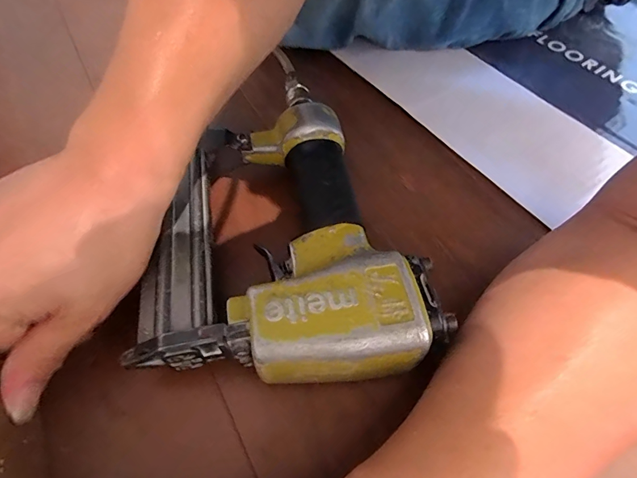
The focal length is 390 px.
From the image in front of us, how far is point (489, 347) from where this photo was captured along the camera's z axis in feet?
0.62

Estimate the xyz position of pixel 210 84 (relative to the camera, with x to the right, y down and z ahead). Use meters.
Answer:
(-0.060, -0.087, 0.221)

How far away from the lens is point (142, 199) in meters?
0.21

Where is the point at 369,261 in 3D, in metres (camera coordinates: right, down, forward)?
(0.027, 0.012, 0.214)

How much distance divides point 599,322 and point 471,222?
0.13 metres

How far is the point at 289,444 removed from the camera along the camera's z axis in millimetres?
218

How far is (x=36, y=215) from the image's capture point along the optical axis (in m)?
0.19

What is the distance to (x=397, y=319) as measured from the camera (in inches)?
7.64

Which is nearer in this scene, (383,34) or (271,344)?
(271,344)

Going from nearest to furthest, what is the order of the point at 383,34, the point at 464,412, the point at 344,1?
1. the point at 464,412
2. the point at 344,1
3. the point at 383,34

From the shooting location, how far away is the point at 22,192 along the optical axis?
0.637 ft

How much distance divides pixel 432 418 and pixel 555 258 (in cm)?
10.9

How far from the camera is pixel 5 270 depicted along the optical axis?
0.18 metres

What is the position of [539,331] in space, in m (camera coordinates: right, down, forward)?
(0.102, 0.043, 0.182)

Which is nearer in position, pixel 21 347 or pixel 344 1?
pixel 21 347

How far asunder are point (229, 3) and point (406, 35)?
237 mm

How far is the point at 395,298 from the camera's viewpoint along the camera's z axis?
20.1 cm

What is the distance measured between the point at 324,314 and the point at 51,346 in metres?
0.14

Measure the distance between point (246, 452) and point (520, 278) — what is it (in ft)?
0.58

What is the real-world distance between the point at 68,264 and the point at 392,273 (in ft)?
0.53

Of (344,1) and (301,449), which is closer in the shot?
(301,449)

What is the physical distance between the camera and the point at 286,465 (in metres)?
0.21

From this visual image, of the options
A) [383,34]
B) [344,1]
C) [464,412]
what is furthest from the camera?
[383,34]
